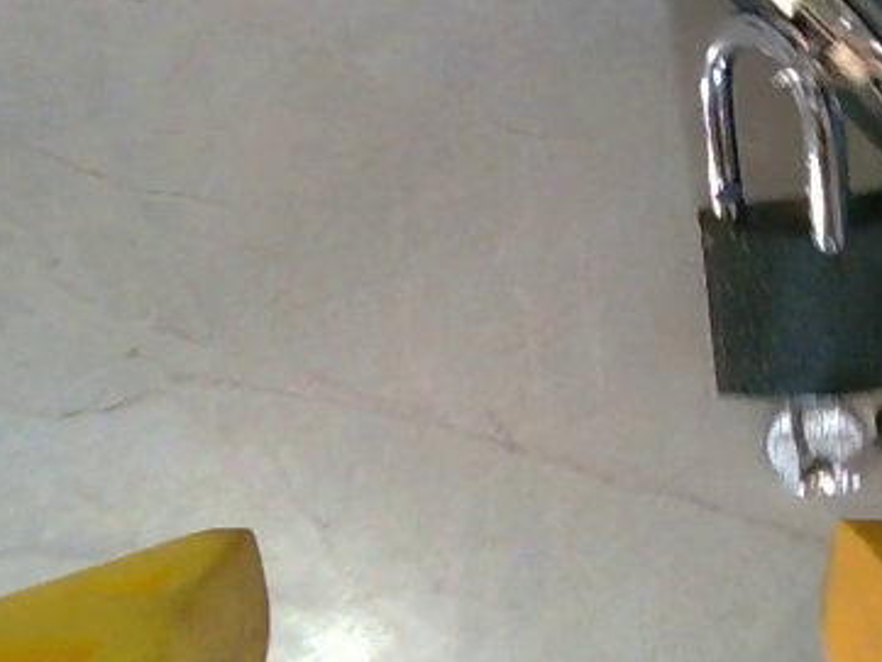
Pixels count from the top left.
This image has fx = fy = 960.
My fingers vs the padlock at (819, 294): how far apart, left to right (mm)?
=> 38 millimetres to the right, more or less.
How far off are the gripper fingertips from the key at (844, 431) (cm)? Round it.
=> Something like 8 centimetres.
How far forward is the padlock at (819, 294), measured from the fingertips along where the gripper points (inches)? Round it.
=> 2 inches from the fingertips.
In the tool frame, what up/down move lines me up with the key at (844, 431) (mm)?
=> Move the gripper 25 millimetres down.
